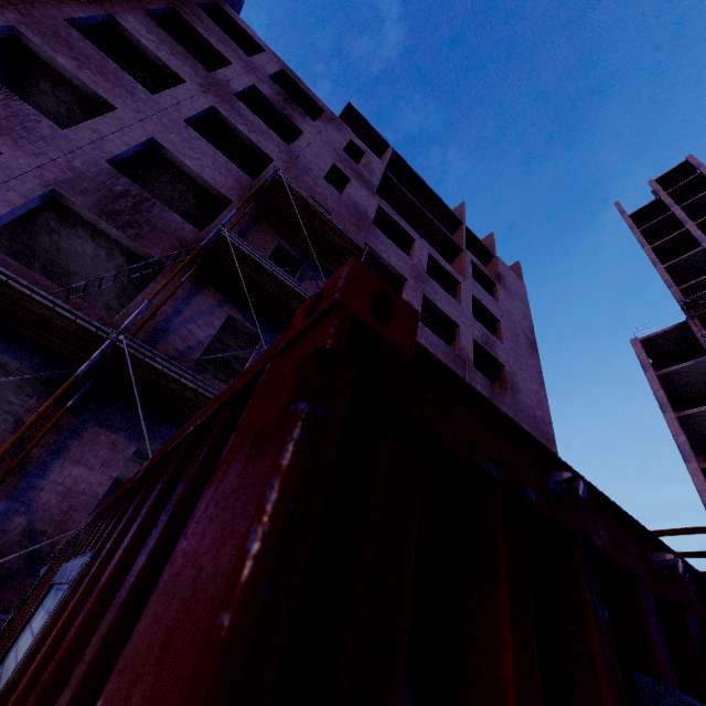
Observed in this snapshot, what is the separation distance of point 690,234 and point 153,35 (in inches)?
2010

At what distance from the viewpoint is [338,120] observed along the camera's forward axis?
67.8 feet

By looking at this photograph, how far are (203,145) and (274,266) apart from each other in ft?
21.5

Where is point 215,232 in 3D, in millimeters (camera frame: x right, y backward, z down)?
(-3392, -8719, -2983)

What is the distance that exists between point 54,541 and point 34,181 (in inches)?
311

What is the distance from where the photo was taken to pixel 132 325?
822 centimetres

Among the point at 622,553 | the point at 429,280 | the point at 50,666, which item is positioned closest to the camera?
the point at 50,666

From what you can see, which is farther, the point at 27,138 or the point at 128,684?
the point at 27,138

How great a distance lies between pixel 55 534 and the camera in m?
5.94

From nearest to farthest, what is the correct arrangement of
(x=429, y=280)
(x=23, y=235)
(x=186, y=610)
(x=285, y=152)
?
(x=186, y=610), (x=23, y=235), (x=285, y=152), (x=429, y=280)

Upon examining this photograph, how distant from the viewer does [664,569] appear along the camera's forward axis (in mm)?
865

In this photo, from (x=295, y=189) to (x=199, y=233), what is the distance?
11.7 ft

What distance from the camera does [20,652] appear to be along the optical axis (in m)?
1.17

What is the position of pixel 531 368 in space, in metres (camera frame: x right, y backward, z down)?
(11.54, -22.86, 1.04)

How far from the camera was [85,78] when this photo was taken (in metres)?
10.5

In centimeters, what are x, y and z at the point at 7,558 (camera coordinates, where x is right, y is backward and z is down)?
(-525, -536, 313)

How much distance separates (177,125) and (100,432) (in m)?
10.7

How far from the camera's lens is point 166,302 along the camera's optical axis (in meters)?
8.75

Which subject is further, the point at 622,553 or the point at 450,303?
the point at 450,303

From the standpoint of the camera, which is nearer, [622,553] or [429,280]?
[622,553]

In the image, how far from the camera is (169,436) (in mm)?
7691

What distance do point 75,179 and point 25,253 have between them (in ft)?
13.3

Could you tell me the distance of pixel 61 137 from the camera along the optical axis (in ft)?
30.0
